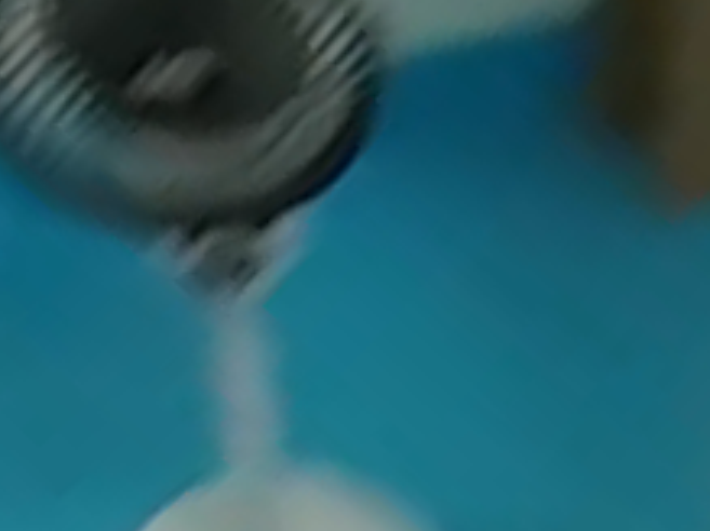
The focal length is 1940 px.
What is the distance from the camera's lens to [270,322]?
1.763 metres

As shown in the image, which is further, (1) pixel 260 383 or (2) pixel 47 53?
(1) pixel 260 383

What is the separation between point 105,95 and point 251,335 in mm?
686

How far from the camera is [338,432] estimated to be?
1817 mm

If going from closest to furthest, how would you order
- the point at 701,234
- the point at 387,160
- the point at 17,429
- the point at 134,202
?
the point at 17,429
the point at 134,202
the point at 387,160
the point at 701,234

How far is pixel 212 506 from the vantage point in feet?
5.840

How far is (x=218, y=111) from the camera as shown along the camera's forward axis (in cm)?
112.5

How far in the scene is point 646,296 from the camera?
1895 mm

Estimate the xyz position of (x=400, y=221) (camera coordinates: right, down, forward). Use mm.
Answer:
(41, -40, 1763)

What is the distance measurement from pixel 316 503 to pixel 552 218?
13.76 inches

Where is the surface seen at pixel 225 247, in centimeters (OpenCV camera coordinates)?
(-8.2, -1.1, 122.6)

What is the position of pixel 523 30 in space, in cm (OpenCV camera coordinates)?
(15.4, -21.5, 177.5)

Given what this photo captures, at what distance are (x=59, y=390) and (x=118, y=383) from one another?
0.108 feet

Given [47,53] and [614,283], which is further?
[614,283]

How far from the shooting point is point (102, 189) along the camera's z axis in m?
1.163

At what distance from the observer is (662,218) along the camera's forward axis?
73.98 inches

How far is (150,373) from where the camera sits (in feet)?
3.558

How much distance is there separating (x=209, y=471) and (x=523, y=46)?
489 mm

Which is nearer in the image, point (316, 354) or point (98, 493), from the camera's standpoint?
point (98, 493)

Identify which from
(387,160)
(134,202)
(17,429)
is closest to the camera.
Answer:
(17,429)

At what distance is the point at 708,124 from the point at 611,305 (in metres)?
0.196

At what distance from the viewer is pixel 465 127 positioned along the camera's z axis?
1759 mm

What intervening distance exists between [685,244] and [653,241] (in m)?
0.035
